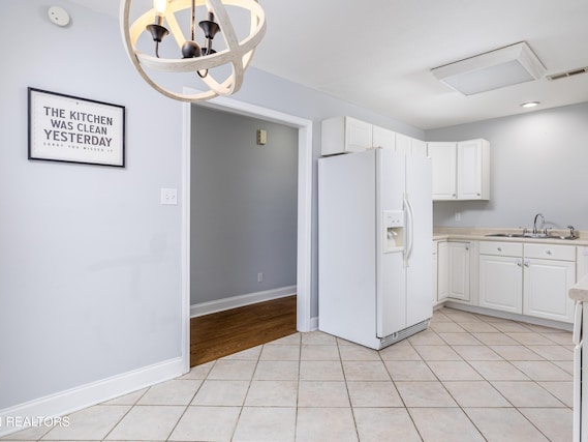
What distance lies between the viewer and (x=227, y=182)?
13.4 ft

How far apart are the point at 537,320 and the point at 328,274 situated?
2.25 meters

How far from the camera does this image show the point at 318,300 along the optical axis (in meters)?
3.35

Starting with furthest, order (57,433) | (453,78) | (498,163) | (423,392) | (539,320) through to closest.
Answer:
(498,163)
(539,320)
(453,78)
(423,392)
(57,433)

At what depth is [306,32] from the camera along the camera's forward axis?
88.7 inches

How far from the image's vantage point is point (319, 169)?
3.30m

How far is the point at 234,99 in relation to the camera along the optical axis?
8.61 feet

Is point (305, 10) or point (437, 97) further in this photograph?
point (437, 97)

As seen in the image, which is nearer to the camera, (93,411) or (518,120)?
(93,411)

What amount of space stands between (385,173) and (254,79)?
1340mm

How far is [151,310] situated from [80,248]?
59cm

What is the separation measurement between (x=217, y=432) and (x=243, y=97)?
2279 millimetres

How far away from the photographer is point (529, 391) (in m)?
2.11

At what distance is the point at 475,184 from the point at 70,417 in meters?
4.31

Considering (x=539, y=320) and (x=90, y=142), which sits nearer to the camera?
(x=90, y=142)

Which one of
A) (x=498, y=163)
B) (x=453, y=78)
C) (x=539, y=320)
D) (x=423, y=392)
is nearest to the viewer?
(x=423, y=392)

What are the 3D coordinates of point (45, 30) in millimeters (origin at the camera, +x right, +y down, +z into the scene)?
(-1351, -1038, 1893)

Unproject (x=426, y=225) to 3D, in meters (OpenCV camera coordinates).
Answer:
(1.29, 0.04, 3.23)

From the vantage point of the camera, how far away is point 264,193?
177 inches

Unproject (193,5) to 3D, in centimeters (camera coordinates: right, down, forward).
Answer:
(-34, -73, 116)

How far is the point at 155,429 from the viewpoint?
182cm

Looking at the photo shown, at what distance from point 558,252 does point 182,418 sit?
11.5 feet

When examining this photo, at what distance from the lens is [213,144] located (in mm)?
3944
